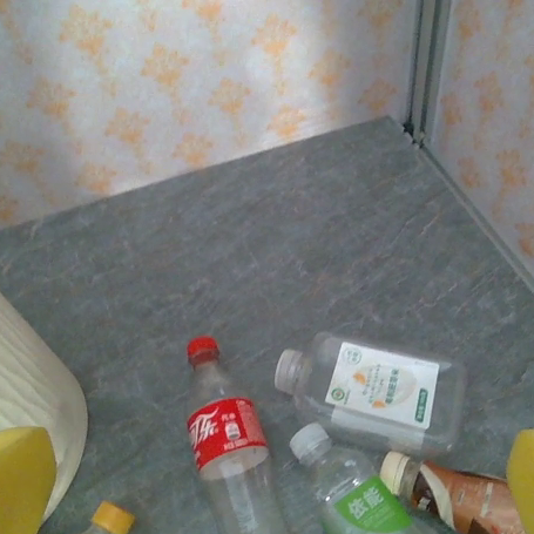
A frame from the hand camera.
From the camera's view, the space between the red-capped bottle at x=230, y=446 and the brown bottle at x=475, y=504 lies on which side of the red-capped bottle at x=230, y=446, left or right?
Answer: right
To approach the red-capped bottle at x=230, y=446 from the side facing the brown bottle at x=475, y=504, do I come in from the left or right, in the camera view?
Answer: right
